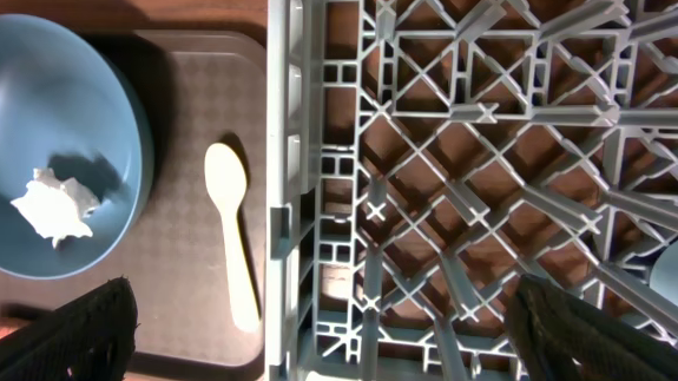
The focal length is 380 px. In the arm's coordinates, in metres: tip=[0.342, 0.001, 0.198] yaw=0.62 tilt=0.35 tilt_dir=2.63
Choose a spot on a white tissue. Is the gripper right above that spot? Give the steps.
White tissue: at (56, 204)
Spot straight below the gripper: (358, 189)
Gap right in the image ~ -0.241 m
Gap up in the image ~ -0.016 m
Image right, in the arm's axes = (cos(yaw), sin(yaw)) = (cos(0.62), sin(0.62)) = (0.814, 0.581)
Image up, in the arm's axes = (-sin(yaw), cos(yaw)) = (-0.581, 0.814)
Move = gap right * image right + gap up * image up = -0.241 * (0.814, 0.581) + (-0.016) * (-0.581, 0.814) = (-0.187, -0.153) m
Goal = tip + move = (0.342, 0.001) + (-0.187, -0.153) = (0.155, -0.152) m
Distance to move = sqrt((-0.187)**2 + (-0.153)**2) = 0.242 m
Lined up (within 0.02 m)? 0.242 >= 0.02, so no
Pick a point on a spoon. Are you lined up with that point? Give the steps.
Spoon: at (223, 166)
Spot straight below the gripper: (358, 189)
Gap right in the image ~ -0.106 m
Gap up in the image ~ 0.015 m
Image right, in the arm's axes = (cos(yaw), sin(yaw)) = (cos(0.62), sin(0.62)) = (0.814, 0.581)
Image up, in the arm's axes = (-sin(yaw), cos(yaw)) = (-0.581, 0.814)
Move = gap right * image right + gap up * image up = -0.106 * (0.814, 0.581) + 0.015 * (-0.581, 0.814) = (-0.095, -0.049) m
Goal = tip + move = (0.342, 0.001) + (-0.095, -0.049) = (0.247, -0.048) m
Distance to move = sqrt((-0.095)**2 + (-0.049)**2) = 0.107 m
Lined up (within 0.02 m)? 0.107 >= 0.02, so no
